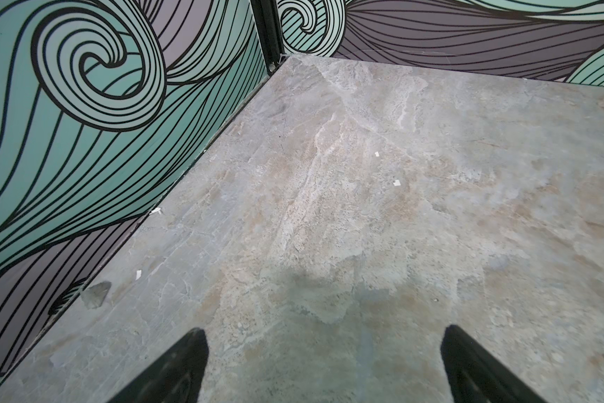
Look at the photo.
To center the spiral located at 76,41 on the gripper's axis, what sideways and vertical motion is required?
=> 20.2cm left and 11.0cm up in the tool frame.
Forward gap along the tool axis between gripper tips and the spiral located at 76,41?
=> 16.5cm from the fingertips.
